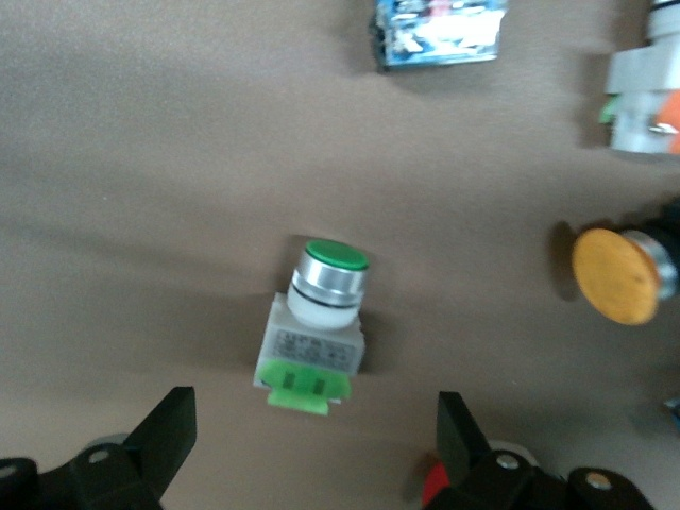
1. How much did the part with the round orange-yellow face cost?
I can't tell what it cost from the photo.
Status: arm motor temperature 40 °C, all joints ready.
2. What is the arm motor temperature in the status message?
40 °C
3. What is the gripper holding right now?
Nothing, its jaws are empty.
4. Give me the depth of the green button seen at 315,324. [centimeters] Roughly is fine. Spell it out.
Fifteen centimetres
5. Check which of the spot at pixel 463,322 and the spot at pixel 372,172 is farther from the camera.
The spot at pixel 463,322
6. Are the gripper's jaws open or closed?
The gripper's jaws are open, with a wide gap between them.
